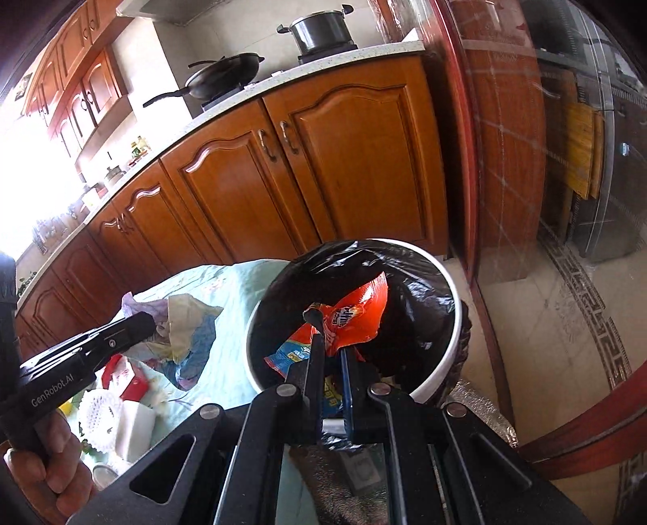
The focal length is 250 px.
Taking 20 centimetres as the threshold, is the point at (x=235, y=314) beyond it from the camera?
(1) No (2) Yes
2
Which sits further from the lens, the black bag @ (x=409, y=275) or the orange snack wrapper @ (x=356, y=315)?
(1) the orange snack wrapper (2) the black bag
2
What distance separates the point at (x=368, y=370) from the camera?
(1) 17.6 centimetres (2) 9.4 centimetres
2
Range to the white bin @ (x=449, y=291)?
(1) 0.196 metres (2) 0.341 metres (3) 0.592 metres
1
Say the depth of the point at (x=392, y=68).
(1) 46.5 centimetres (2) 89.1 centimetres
1
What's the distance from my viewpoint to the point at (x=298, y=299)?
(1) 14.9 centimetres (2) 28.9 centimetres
2
